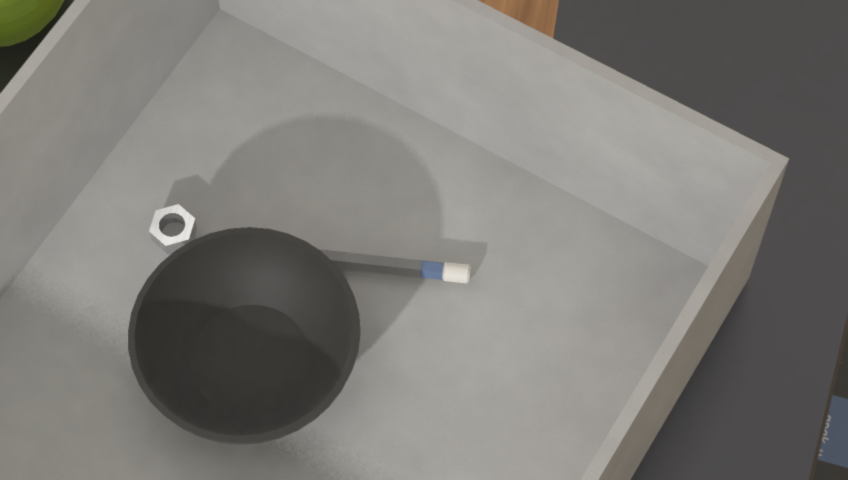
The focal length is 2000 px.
* **sensor-to-pixel <608, 295> distance:** 93.4 cm
* **distance from camera to the nut @ <168, 218>:** 94.7 cm
* **pixel <608, 295> to the nut @ <168, 218> straight line:** 21.0 cm
* **lens-to-bowl @ <244, 335> distance:** 92.2 cm
